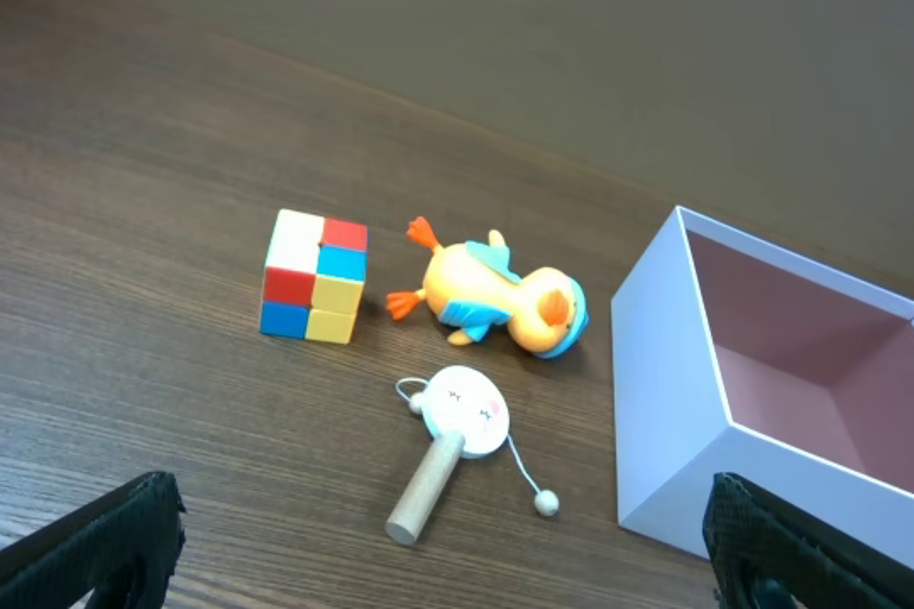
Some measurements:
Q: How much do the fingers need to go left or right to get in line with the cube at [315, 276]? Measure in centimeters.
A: Left by 6.4 centimeters
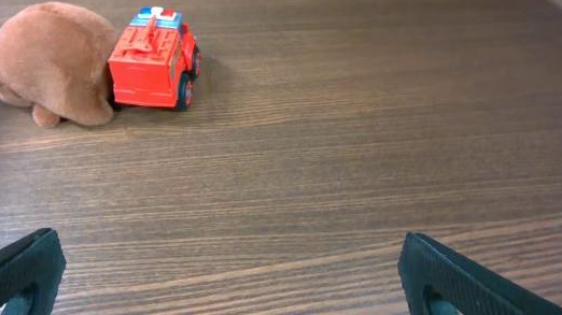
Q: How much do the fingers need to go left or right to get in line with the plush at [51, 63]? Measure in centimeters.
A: Left by 13.6 centimeters
